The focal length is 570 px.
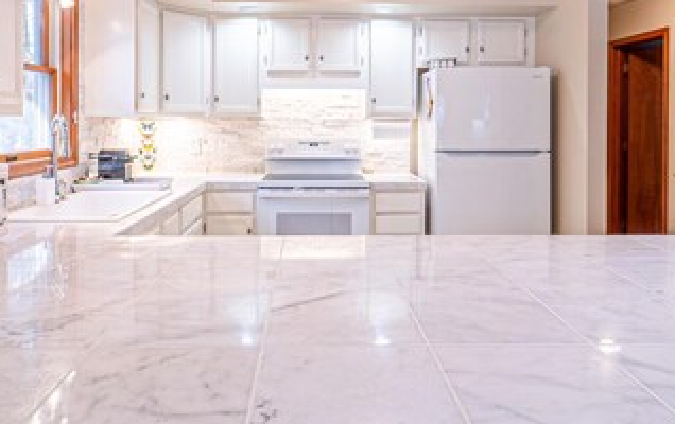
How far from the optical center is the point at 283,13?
12.7ft

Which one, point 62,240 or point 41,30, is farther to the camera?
point 41,30

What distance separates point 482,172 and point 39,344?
3100 mm

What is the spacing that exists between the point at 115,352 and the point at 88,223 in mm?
1336

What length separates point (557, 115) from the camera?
378cm

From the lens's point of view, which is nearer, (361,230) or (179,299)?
(179,299)

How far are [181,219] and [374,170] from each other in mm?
1749

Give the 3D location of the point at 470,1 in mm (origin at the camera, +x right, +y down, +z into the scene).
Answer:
(874, -1405, 3687)

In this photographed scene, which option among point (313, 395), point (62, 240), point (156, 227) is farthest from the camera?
point (156, 227)

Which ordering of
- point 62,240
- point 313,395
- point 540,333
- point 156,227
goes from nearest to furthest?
point 313,395 → point 540,333 → point 62,240 → point 156,227

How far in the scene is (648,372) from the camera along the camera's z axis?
93 centimetres

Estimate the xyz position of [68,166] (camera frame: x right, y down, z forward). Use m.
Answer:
(-1.51, -0.27, 3.18)

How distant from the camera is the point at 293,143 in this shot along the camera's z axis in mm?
4157

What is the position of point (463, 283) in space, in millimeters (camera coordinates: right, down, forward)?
(301, 163, 1411)

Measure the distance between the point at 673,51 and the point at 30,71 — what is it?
171 inches

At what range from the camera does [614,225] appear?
500 cm

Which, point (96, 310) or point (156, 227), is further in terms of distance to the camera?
point (156, 227)

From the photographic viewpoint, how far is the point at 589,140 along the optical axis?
3.45m

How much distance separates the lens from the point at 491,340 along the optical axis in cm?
105

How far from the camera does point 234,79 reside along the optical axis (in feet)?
13.0

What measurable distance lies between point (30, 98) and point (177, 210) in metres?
0.97

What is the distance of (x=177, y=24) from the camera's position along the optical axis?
3747mm

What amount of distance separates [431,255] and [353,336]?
678mm
